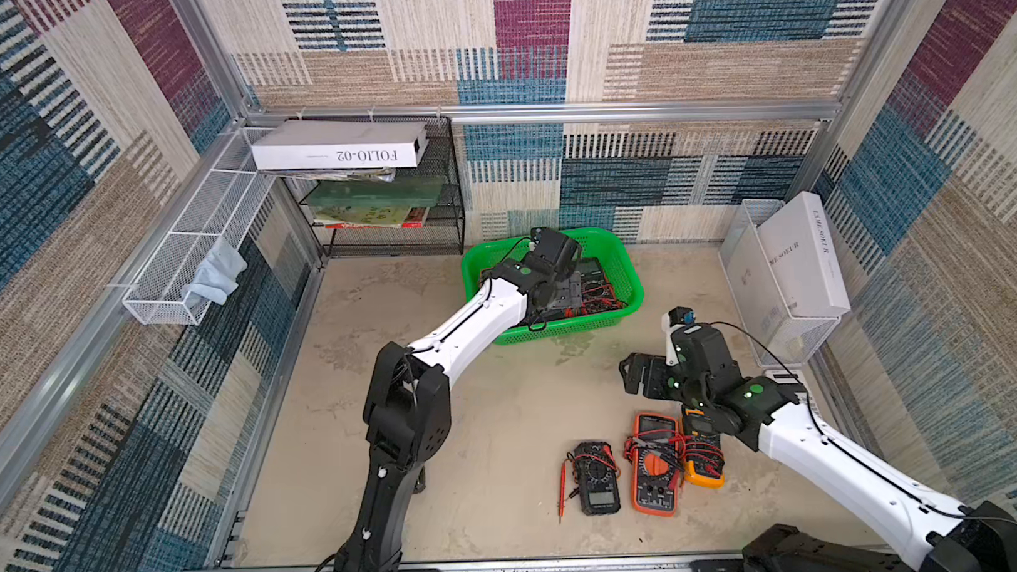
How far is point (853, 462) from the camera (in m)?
0.49
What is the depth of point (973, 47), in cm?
69.5
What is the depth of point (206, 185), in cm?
80.2
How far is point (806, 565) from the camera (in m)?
0.59
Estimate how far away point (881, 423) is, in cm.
90.8
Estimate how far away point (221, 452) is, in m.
0.88
